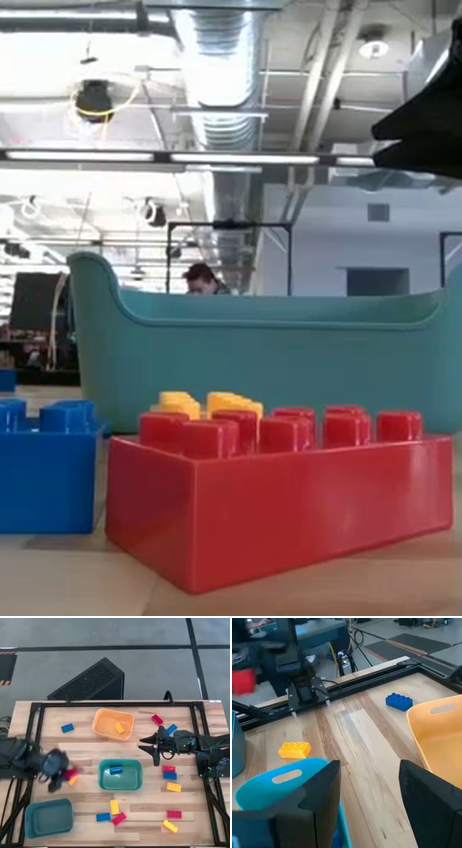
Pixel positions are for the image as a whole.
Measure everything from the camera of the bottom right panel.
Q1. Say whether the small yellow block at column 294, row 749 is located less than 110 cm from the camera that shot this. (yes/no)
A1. yes

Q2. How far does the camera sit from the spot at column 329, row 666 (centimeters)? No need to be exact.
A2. 336 cm from the camera.

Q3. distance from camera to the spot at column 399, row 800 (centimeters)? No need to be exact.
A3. Looks like 31 cm.

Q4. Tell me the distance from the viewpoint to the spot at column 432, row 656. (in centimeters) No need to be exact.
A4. 308 cm.

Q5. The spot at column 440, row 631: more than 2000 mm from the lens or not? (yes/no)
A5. yes

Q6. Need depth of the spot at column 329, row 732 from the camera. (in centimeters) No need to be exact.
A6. 51 cm from the camera.

